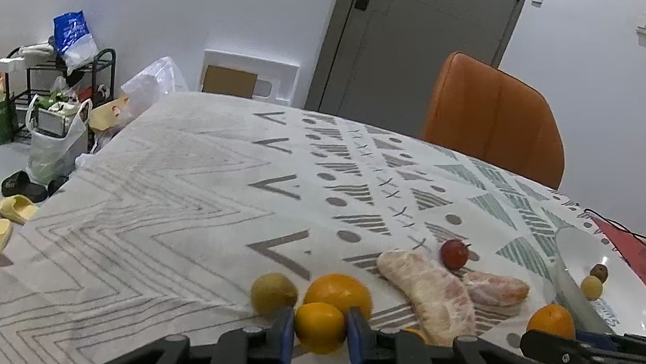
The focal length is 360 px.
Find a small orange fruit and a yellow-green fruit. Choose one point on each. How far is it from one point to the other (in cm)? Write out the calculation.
Small orange fruit: pixel (343, 292), depth ≈ 18.2 cm
Yellow-green fruit: pixel (272, 294), depth ≈ 18.3 cm
Gap in the image plane ≈ 3.7 cm
Depth gap = 18.3 − 18.2 = 0.1 cm
Straight-line distance = √(gap in the image plane² + depth gap²) = √(3.7² + 0.1²) = 3.7 cm
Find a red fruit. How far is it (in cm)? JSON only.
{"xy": [454, 253], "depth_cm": 27.1}
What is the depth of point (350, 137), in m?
0.438
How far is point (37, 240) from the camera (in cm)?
17.4
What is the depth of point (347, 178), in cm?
34.1
